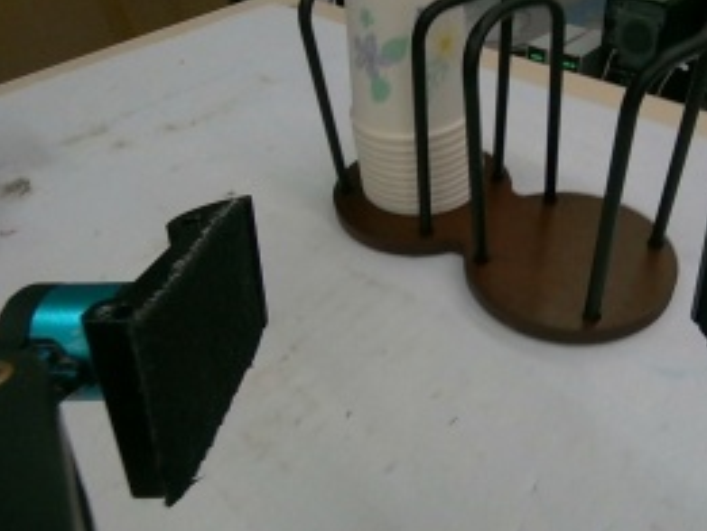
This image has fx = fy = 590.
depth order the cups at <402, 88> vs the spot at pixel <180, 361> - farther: The cups at <402, 88>.
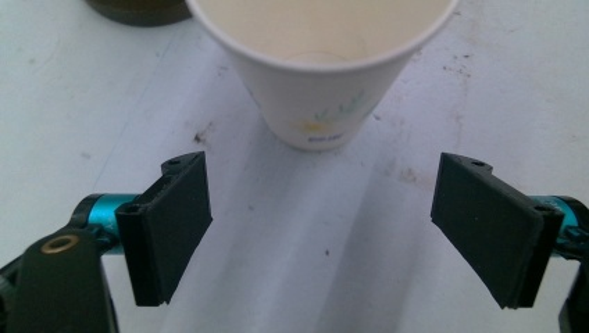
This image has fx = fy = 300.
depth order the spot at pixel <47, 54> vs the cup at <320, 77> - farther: The spot at pixel <47, 54>.
